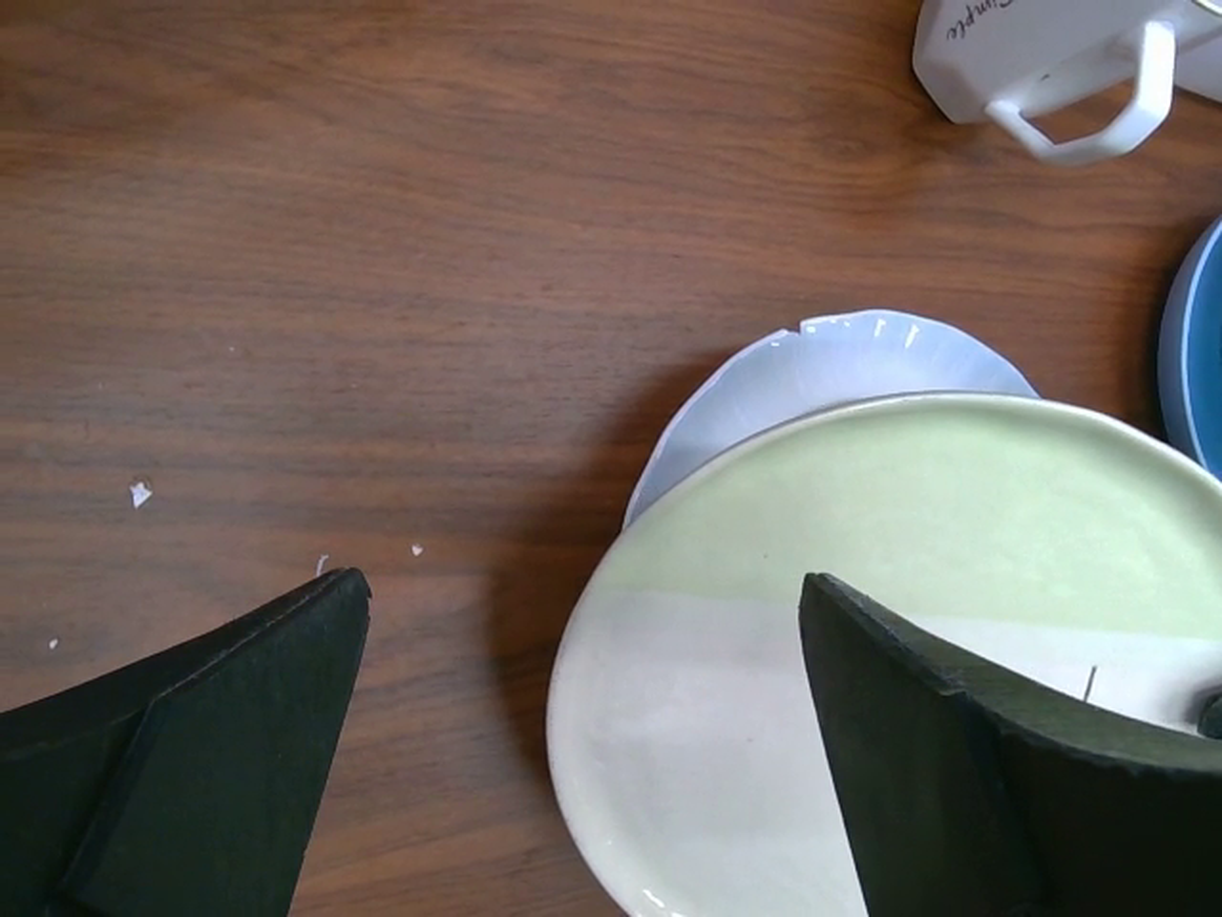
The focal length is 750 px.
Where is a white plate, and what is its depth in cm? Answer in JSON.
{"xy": [1037, 533], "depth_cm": 19.7}
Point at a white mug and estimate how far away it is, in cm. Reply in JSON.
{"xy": [1007, 62], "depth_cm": 28.6}
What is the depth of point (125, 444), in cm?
23.0
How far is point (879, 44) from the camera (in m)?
0.33
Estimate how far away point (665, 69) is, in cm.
29.2
